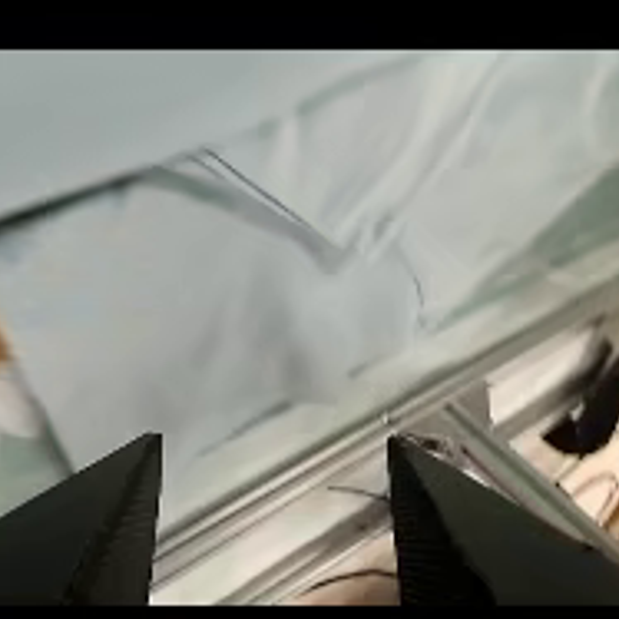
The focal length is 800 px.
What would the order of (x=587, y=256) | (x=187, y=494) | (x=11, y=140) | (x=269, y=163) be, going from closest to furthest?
(x=11, y=140) → (x=269, y=163) → (x=187, y=494) → (x=587, y=256)

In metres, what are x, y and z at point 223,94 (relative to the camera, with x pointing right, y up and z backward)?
(-0.029, 0.071, -0.266)

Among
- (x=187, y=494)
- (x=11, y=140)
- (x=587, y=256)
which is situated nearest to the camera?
(x=11, y=140)

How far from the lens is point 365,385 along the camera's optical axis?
443 millimetres

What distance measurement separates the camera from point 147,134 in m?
0.256

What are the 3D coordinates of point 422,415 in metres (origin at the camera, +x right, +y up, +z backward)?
(0.070, -0.066, -0.493)

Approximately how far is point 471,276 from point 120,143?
247 mm

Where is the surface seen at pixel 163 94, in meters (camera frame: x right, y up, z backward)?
(-0.046, 0.068, -0.252)

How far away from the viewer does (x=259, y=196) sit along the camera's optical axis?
0.302 m

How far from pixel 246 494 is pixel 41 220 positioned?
0.231 m

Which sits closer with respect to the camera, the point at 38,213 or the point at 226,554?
the point at 38,213

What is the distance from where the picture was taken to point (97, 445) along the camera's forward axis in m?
0.324

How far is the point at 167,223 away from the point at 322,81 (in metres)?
0.077

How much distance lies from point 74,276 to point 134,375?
0.200 ft

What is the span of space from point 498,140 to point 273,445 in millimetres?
190

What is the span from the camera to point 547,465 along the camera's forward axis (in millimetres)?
775

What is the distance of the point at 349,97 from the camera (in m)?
0.305

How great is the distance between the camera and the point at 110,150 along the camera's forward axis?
0.820 ft

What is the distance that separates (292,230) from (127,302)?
75 mm

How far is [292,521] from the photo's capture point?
0.491 meters

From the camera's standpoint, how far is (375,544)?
23.52 inches

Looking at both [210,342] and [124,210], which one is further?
[210,342]
